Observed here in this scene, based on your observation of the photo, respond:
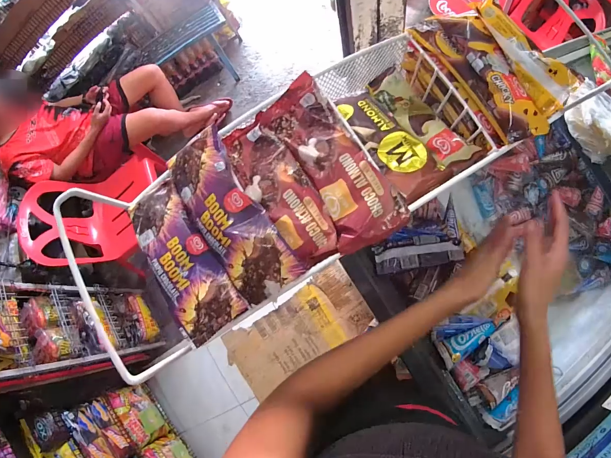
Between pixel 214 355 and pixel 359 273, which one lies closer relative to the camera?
pixel 359 273

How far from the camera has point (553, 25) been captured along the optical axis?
0.901 m

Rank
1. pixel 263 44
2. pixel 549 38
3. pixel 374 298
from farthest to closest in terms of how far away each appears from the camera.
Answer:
1. pixel 263 44
2. pixel 549 38
3. pixel 374 298

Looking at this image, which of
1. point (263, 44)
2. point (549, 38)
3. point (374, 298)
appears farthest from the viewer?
point (263, 44)

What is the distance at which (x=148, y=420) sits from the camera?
1.091 m

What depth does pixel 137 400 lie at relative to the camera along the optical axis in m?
1.140

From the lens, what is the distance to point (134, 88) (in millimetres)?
1202

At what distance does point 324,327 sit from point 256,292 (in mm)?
1059

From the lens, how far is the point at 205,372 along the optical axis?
4.661 feet

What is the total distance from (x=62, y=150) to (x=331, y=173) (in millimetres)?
1313

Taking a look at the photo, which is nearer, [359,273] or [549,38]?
[359,273]

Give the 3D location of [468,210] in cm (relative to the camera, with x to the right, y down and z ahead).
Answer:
(47.9, -6.1, 85.0)

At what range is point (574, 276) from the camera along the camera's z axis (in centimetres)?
61.7

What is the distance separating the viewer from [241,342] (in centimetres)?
135.7

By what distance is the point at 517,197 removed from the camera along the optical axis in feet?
2.421

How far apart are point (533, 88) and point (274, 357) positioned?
1324 millimetres

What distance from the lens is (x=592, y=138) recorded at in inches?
15.07

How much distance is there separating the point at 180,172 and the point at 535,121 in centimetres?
36.6

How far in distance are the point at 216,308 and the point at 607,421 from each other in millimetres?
615

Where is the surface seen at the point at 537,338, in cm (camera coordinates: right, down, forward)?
(24.6, 11.5, 25.5)

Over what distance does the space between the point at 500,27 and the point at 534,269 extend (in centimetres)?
27.4

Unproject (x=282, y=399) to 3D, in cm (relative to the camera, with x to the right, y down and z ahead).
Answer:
(-2.7, 16.8, 28.2)
